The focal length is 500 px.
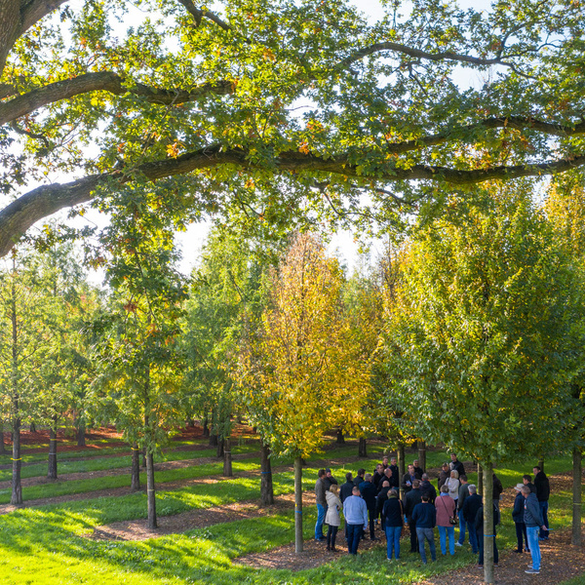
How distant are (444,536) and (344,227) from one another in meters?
7.56

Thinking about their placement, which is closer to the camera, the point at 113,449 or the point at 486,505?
the point at 486,505

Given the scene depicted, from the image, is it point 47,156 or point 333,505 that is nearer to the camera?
point 47,156

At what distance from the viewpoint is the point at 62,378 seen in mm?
24641

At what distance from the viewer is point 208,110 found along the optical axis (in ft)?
22.0

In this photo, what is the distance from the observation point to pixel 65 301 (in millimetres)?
26453

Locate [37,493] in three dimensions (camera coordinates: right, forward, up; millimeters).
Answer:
(-10649, 20703, -8409)

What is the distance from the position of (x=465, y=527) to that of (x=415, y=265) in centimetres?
765

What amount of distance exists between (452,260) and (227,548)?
30.7 feet

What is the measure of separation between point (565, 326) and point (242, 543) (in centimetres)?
991

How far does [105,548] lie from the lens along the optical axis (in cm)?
1255

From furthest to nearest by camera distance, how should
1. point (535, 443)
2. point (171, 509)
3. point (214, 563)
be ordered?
point (171, 509) → point (214, 563) → point (535, 443)

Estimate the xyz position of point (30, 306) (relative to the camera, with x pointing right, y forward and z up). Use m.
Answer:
(-11.23, 21.27, -0.61)

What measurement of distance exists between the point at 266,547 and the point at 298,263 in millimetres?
7761

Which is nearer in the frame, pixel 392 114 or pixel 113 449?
pixel 392 114

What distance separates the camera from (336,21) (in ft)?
29.9

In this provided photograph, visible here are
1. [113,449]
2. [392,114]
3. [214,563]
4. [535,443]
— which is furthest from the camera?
[113,449]

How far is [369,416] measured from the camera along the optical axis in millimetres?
15227

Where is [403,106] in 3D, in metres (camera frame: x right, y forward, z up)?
(1.80, 8.07, 3.02)

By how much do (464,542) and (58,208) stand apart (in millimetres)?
12223

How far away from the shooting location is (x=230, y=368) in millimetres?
17094

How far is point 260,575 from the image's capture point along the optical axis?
10.7 metres

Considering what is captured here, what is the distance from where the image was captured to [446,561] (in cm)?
1097
